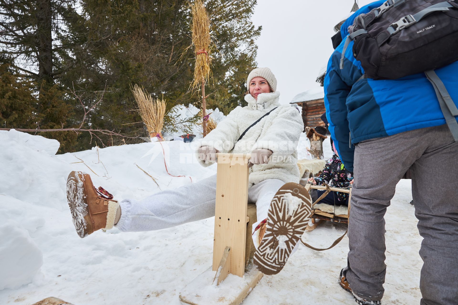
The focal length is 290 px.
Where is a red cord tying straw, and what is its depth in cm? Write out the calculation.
Location: (166, 165)
Opposite edges: (159, 142), (191, 183)
Size in the image = √((191 - 159)² + (183 - 142)²) = 52 px
Actual size ≈ 46.9 cm
Depth = focal length · actual size / size in the image = 290 · 46.9 / 52 = 261.6 cm
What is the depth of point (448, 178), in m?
0.93
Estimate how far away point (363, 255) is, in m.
1.03
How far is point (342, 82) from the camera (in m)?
1.10
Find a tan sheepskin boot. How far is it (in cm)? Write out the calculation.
Location: (89, 205)
Opposite edges: (72, 171), (101, 228)
Size in the image = √((101 - 72)² + (228 - 171)²) = 64 px
Actual size ≈ 23.0 cm
Depth = focal length · actual size / size in the image = 290 · 23.0 / 64 = 104.2 cm
